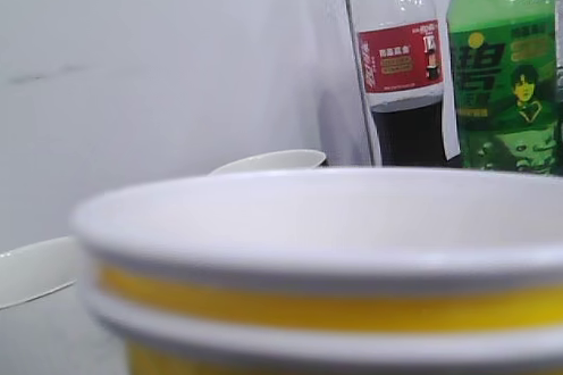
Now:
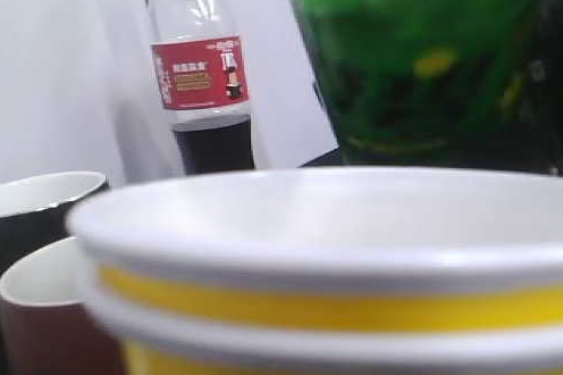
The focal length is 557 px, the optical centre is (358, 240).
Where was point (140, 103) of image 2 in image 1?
[335, 92]
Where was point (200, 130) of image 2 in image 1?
[397, 111]
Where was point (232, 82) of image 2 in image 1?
[431, 64]
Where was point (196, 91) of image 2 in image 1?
[399, 74]
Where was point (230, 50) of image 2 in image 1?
[432, 33]
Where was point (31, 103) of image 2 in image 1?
[253, 92]
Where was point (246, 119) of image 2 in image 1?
[439, 100]
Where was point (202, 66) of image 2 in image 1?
[406, 49]
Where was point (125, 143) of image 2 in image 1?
[323, 127]
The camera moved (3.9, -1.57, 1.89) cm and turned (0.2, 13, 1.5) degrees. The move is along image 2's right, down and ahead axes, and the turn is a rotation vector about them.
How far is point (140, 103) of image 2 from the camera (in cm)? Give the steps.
Same point in image 1: (335, 92)
Lens distortion: small
Without the rotation = (335, 92) rotated by (-0.2, -13, -1.5) degrees = (201, 91)
Parallax in x = 201 − 140 = 61 px
Pixels from centre = 201 − 358 = -157 px
Depth = (focal length × move right − pixels from centre × move ahead) ÷ parallax = (557 × 3.9 − (-157) × 1.89) ÷ 61 = (2172.3 − (-296.73)) ÷ 61 = 2469.03 ÷ 61 = 40.5 cm
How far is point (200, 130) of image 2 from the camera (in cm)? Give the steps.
Same point in image 1: (397, 111)
Lens distortion: small
Without the rotation = (397, 111) rotated by (-0.2, -13, -1.5) degrees = (266, 112)
Parallax in x = 266 − 200 = 66 px
Pixels from centre = 266 − 358 = -92 px
Depth = (focal length × move right − pixels from centre × move ahead) ÷ parallax = (557 × 3.9 − (-92) × 1.89) ÷ 66 = (2172.3 − (-173.88)) ÷ 66 = 2346.18 ÷ 66 = 35.5 cm
